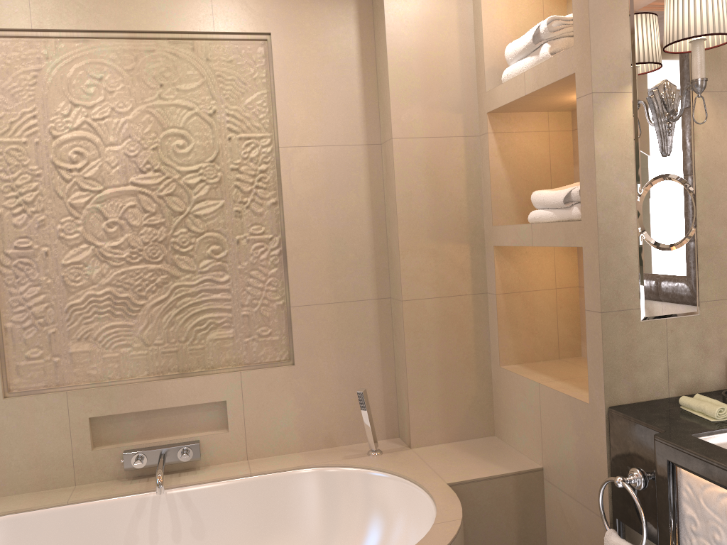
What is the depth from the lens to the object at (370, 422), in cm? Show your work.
Edge pixels: (359, 390), (376, 456)
Actual size across the view ≈ 26.6 cm
Apparent size = √((376 − 359)² + (456 − 390)²) = 68 px
Focal length ≈ 630 px
Distance from the camera = focal length × actual size / apparent size = 630 × 26.6 / 68 = 246.4 cm
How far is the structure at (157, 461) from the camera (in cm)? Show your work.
Edge pixels: (124, 467), (200, 456)
Actual size across the view ≈ 28.6 cm
Apparent size = √((200 − 124)² + (467 − 456)²) = 77 px
Distance from the camera = focal length × actual size / apparent size = 630 × 28.6 / 77 = 234.0 cm
